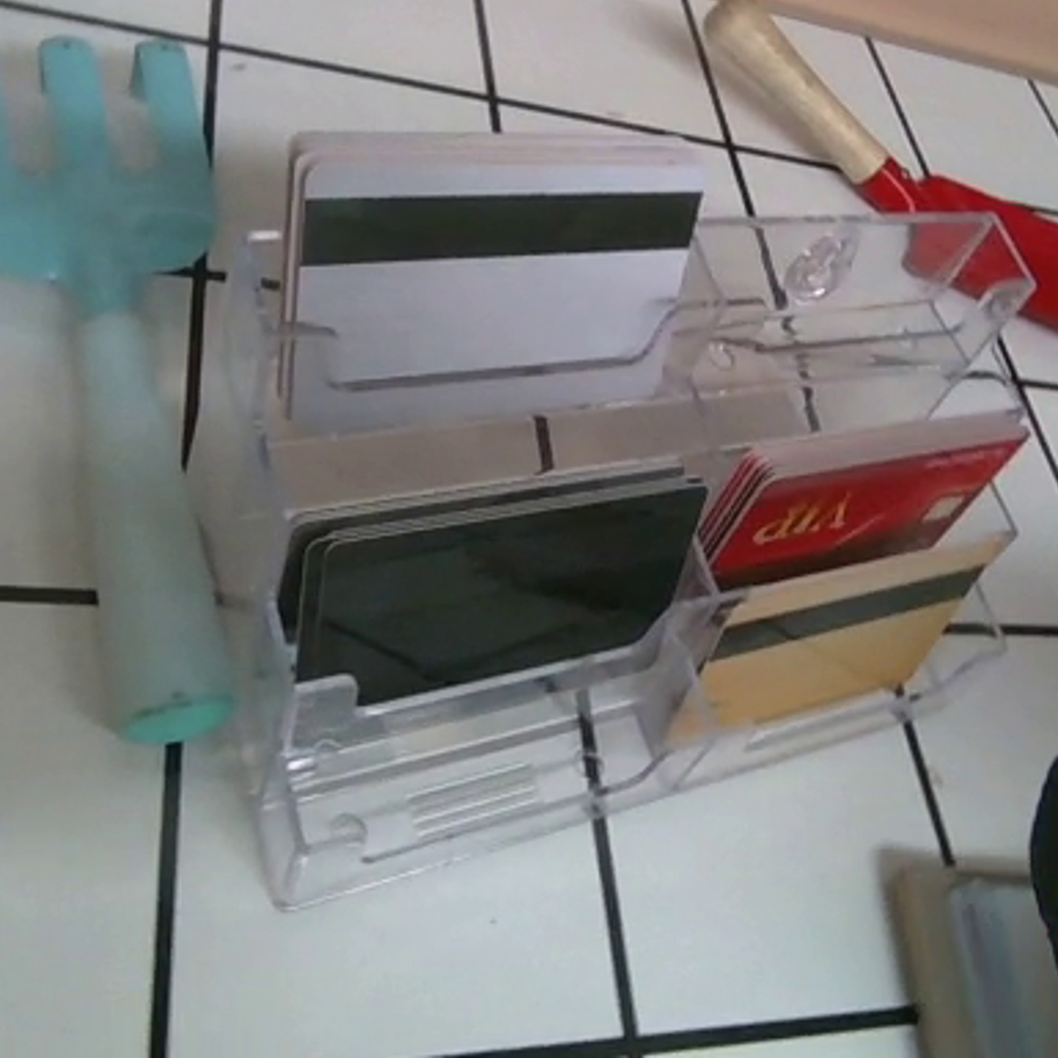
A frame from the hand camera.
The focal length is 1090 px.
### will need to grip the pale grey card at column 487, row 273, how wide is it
About 5.7 cm, judging by the image.

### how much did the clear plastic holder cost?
there's no way to tell its price from the photo.

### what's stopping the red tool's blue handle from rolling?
its handle is pale tan, not blue

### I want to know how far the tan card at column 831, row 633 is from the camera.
Roughly 26.6 cm.

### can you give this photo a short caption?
clear card holder and garden tools on tiles

